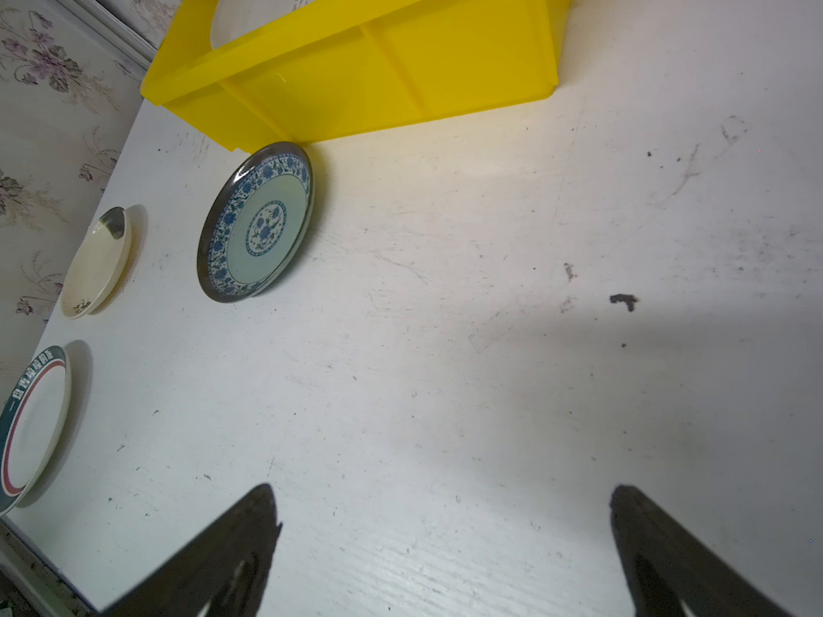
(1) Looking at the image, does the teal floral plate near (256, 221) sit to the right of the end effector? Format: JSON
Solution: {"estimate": false}
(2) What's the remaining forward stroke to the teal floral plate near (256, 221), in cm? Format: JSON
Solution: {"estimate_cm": 27.4}
